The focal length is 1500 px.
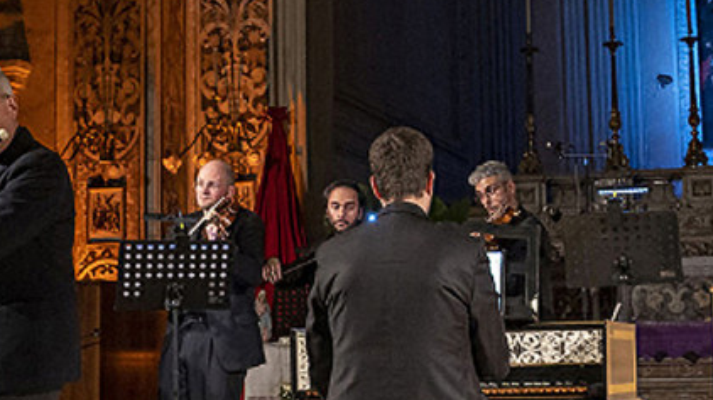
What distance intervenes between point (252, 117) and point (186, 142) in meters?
0.59

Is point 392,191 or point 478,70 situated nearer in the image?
point 392,191

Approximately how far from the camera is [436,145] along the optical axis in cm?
1546

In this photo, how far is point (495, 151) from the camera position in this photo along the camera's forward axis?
55.5ft

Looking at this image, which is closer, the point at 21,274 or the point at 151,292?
the point at 21,274

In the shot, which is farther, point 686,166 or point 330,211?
point 686,166

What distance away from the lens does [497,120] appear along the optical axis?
55.8 feet

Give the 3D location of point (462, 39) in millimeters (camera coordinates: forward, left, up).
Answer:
(16756, -1183, 1799)

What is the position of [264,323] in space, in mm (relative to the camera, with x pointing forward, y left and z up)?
(10728, 656, -876)

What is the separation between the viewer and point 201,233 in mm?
6920

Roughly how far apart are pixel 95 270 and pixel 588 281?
5646 mm

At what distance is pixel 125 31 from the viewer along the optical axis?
12.1 m

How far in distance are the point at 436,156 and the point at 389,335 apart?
36.4 feet

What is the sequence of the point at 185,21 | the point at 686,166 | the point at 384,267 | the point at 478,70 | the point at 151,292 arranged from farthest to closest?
the point at 478,70, the point at 686,166, the point at 185,21, the point at 151,292, the point at 384,267

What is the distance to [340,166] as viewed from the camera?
12.4 m

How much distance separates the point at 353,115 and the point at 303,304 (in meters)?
4.68

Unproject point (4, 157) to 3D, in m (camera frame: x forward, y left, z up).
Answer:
(4.48, 1.05, 0.13)

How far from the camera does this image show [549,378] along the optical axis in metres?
5.33

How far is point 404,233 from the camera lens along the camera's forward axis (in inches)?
161

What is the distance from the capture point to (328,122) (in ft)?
39.0

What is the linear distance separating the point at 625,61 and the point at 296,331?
1157 centimetres

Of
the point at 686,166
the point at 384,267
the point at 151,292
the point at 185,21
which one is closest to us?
the point at 384,267

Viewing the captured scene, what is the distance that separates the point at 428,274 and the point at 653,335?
29.7ft
